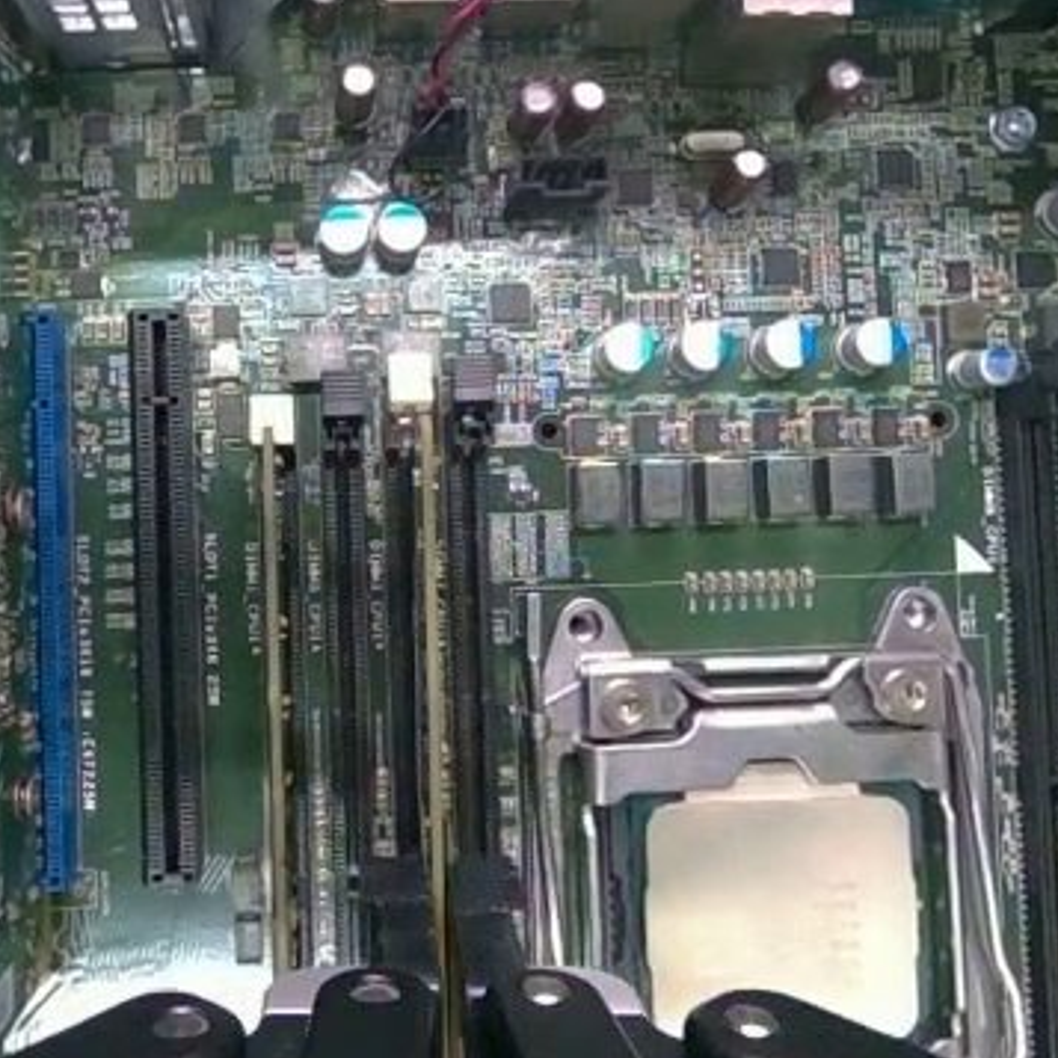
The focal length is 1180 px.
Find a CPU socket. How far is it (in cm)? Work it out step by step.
Pixel: (783, 890)
Edges: (522, 844), (993, 831)
Apparent span = √((993 - 522)² + (844 - 831)²) = 471 px
Actual span ≈ 7.7 cm
Depth = focal length × actual span / apparent span = 1180 × 7.7 / 471 = 19.3 cm
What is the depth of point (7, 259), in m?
0.169
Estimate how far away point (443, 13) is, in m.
0.186
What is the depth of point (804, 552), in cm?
19.5
